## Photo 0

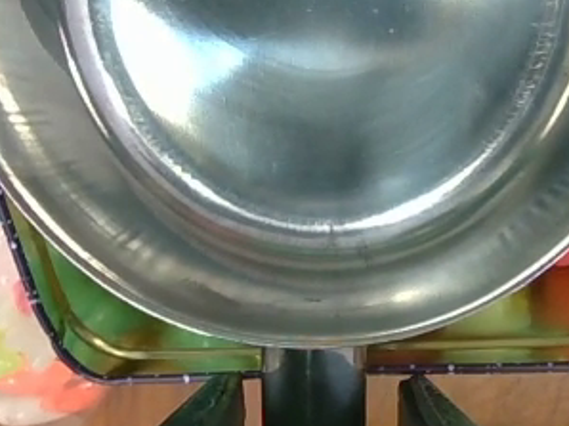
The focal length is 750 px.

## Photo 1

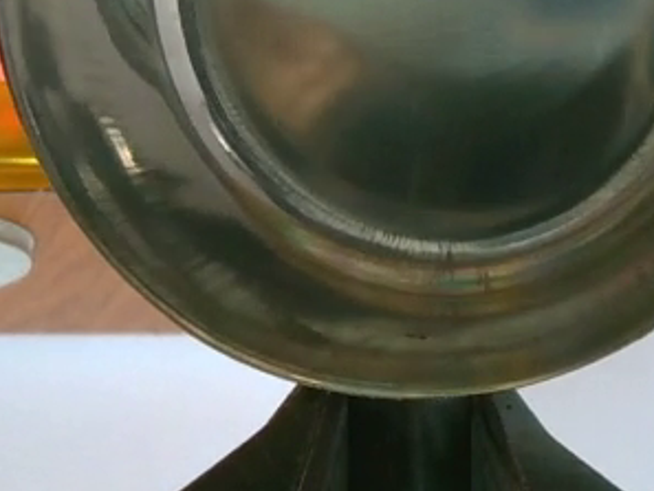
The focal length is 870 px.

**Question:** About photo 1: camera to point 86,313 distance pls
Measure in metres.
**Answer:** About 0.640 m.

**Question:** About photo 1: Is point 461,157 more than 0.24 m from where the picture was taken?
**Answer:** No.

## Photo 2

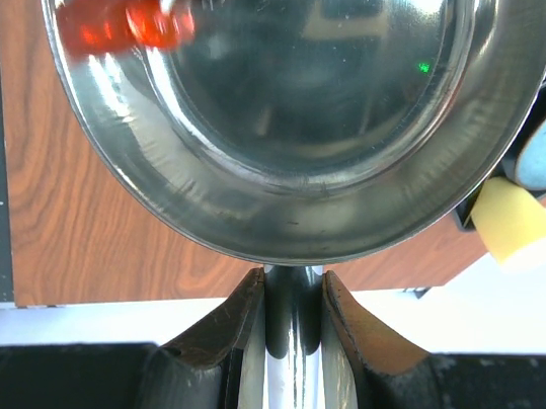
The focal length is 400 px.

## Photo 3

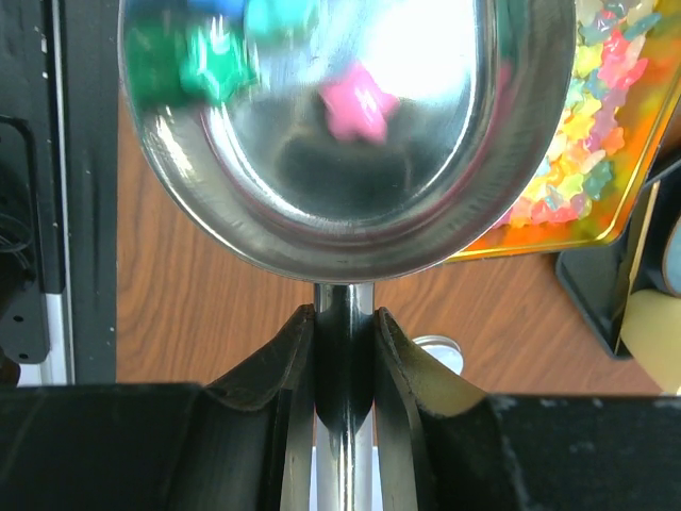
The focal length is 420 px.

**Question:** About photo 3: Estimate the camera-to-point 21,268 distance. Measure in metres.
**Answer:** About 0.284 m.

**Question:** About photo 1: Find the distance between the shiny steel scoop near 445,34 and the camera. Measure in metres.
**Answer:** About 0.121 m.

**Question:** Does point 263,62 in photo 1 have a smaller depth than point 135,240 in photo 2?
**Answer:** Yes.

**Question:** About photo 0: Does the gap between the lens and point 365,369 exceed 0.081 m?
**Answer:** Yes.

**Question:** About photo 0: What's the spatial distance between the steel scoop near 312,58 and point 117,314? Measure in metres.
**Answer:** About 0.067 m.

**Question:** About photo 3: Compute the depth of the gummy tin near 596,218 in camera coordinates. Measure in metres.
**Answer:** About 0.328 m.

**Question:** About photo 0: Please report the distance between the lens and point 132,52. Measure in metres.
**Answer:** About 0.132 m.

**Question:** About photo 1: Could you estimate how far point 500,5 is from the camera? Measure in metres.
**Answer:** About 0.120 m.

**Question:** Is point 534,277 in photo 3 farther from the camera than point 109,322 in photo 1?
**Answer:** No.

